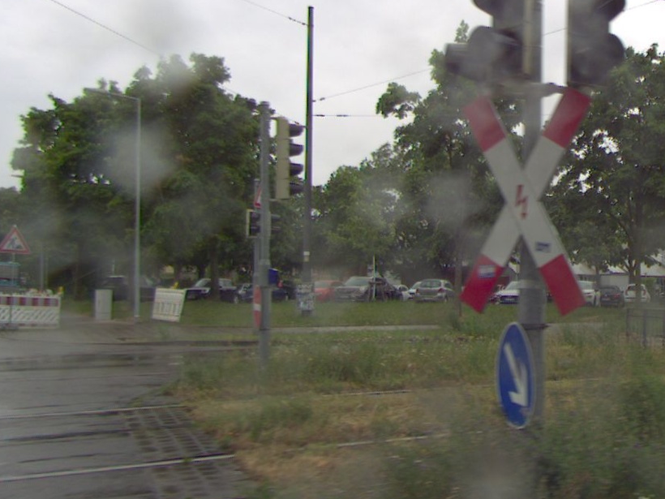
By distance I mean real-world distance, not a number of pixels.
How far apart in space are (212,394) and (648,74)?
6988mm

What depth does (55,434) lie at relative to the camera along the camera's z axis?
26.6m

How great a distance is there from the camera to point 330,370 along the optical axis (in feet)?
37.7

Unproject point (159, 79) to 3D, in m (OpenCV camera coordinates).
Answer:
(-5.70, -5.58, 29.60)

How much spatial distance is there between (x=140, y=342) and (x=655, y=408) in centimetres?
1495

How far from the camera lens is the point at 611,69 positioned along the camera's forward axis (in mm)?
4187

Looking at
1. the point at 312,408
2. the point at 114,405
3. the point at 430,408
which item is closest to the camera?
the point at 312,408

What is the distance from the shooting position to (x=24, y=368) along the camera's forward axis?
26544mm

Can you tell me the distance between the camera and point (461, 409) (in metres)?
8.37

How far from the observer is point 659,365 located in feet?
41.2

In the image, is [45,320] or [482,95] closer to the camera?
[482,95]

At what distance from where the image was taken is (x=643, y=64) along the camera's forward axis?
13.6 feet

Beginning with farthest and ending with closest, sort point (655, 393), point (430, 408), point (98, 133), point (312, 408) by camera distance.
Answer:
point (98, 133) > point (430, 408) > point (312, 408) > point (655, 393)

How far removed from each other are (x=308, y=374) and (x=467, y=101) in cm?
685

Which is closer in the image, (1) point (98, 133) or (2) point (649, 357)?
(2) point (649, 357)

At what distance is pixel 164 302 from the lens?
88.9ft

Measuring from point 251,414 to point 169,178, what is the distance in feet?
75.0

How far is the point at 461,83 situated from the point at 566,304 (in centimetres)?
138

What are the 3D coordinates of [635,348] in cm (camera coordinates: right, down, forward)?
(511, 162, 1288)

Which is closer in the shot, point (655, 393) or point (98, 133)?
point (655, 393)

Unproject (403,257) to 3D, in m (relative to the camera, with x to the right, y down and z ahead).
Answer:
(0.41, 0.04, 4.60)

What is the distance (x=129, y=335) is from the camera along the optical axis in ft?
63.5

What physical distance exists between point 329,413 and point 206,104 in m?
23.3
